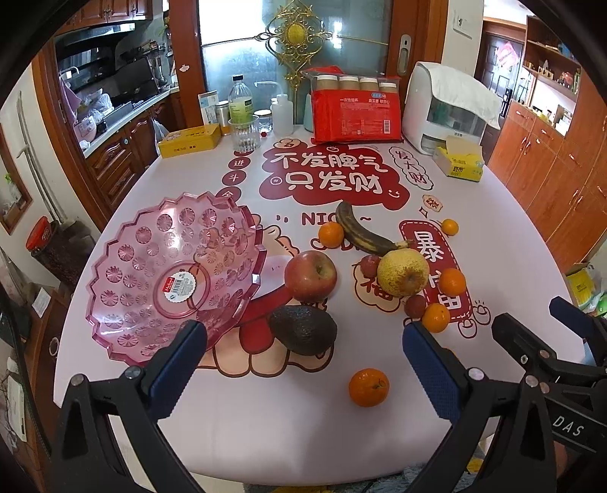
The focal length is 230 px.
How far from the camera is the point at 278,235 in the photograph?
14.99 inches

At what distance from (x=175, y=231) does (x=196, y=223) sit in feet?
0.14

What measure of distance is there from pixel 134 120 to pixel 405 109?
172.1cm

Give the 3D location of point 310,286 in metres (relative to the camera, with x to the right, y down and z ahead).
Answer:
(0.009, 0.034, 0.271)

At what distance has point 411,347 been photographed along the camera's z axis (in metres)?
0.10

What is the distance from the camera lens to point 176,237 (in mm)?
346

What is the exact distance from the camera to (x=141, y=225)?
322 mm

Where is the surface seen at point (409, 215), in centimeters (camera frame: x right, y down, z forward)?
(21.2, -8.2, 42.1)

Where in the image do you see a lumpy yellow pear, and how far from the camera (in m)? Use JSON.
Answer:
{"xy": [403, 272], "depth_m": 0.269}

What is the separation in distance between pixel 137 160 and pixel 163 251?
154.1cm

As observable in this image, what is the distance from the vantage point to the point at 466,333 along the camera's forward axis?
271 mm

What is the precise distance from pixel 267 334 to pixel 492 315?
36.3 centimetres

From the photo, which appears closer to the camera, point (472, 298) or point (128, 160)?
point (472, 298)

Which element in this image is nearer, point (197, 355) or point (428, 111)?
point (197, 355)

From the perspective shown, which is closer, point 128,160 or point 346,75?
point 346,75

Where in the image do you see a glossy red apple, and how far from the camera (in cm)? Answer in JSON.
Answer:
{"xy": [310, 275], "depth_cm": 27.2}

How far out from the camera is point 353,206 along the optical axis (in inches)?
16.93

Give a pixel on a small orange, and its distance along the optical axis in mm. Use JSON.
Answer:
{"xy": [331, 234], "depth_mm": 344}

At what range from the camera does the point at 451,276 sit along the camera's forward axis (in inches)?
11.65

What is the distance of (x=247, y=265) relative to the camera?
11.11 inches

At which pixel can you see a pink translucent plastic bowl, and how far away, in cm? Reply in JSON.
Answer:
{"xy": [166, 273], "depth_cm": 32.6}
